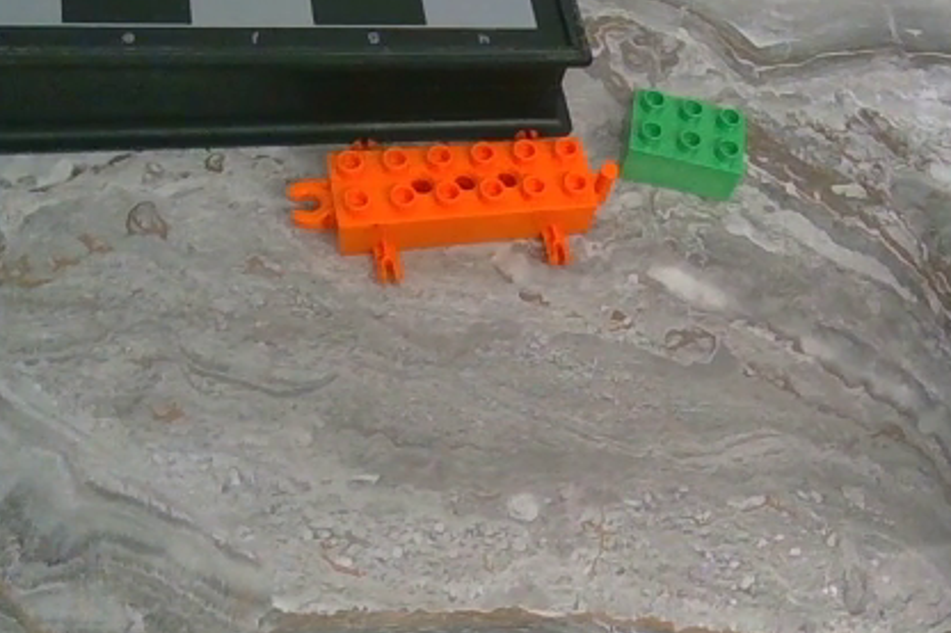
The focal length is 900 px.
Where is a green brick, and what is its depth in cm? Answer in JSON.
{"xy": [684, 138], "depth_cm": 36.0}
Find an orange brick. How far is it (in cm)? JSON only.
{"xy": [456, 193], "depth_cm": 32.8}
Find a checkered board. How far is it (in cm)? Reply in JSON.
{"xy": [200, 5], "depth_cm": 30.6}
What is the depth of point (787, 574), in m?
0.322
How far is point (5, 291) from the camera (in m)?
0.296
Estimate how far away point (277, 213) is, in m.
0.329
